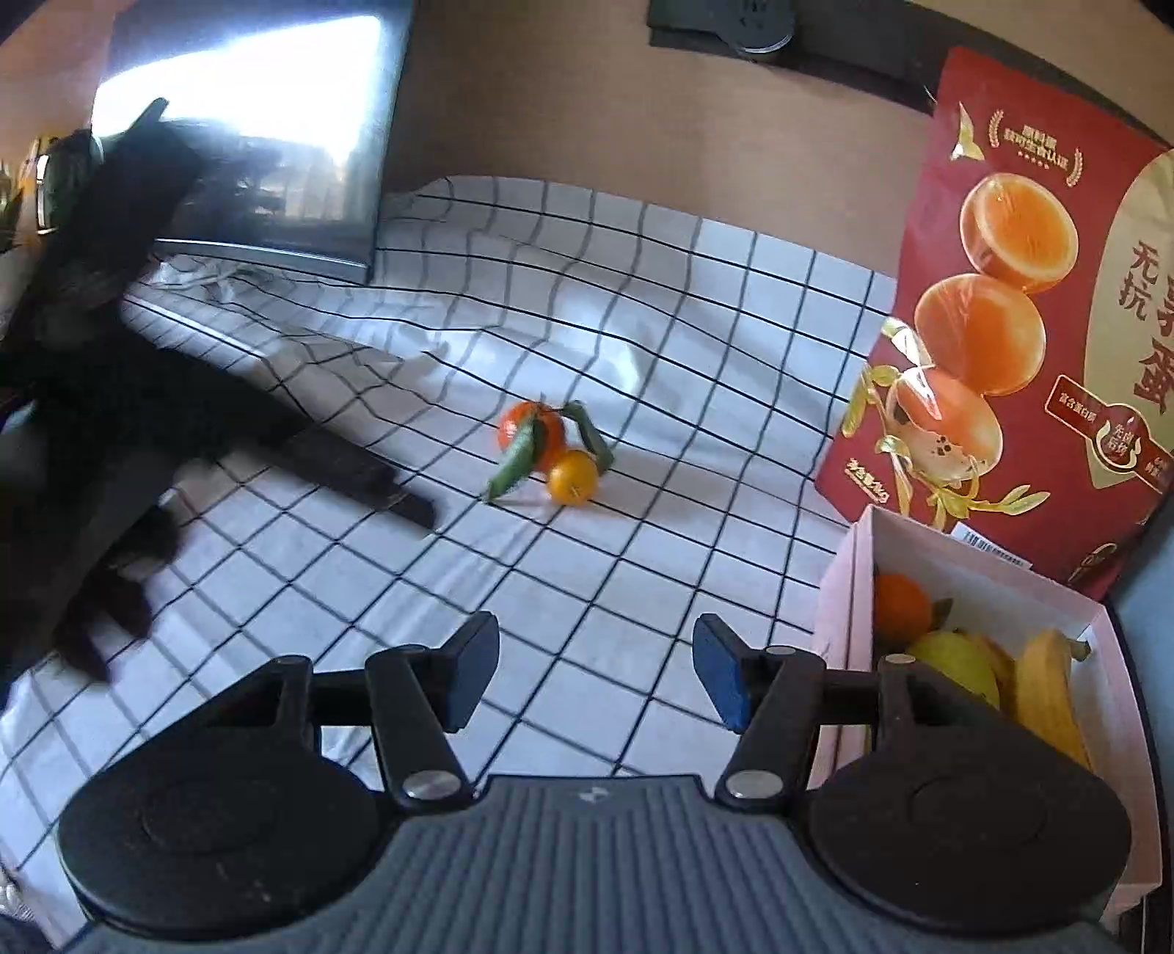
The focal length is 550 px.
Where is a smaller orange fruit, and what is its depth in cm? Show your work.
Location: (574, 477)
Edge pixels: (564, 506), (582, 451)
Apparent size = sqrt((582 - 564)**2 + (506 - 451)**2) = 58 px
Actual size ~ 3.5 cm
Depth = focal length * actual size / apparent size = 550 * 3.5 / 58 = 33.2 cm
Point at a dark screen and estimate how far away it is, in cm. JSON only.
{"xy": [256, 147], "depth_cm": 35.2}
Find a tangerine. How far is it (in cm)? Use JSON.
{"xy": [531, 430], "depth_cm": 31.8}
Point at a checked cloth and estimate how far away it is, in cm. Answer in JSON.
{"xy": [661, 588], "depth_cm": 29.7}
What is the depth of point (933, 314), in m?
0.28
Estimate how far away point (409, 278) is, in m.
0.46
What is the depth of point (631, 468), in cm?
38.3
